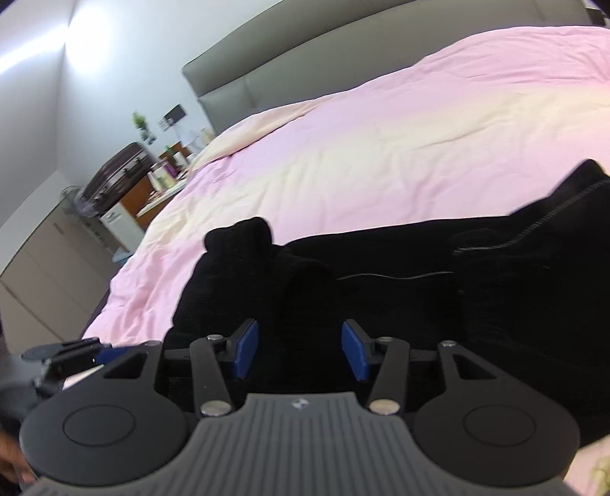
I need to know which is nearer the camera, the point at (113, 172) or the cover at (381, 153). cover
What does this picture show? A robot gripper with two blue-tipped fingers is in front of a black garment lying on a bed with a pastel pink and yellow cover and a grey headboard.
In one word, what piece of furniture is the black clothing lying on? Bed
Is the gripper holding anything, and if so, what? Nothing, its fingers are open
